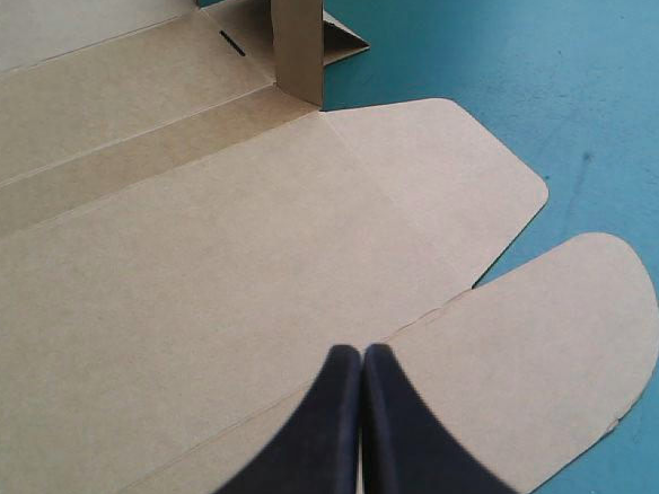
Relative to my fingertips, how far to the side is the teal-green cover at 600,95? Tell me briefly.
Roughly 196 millimetres right for the teal-green cover at 600,95.

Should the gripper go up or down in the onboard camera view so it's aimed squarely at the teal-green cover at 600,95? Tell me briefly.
Up, in the camera frame.

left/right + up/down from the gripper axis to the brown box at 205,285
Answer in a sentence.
To center the brown box at 205,285 on the tool axis, the gripper moves 91 millimetres left and 74 millimetres down.

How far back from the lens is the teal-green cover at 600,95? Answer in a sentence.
It's roughly 450 millimetres from the lens.

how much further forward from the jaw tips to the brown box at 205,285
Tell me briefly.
The brown box at 205,285: 204 millimetres.

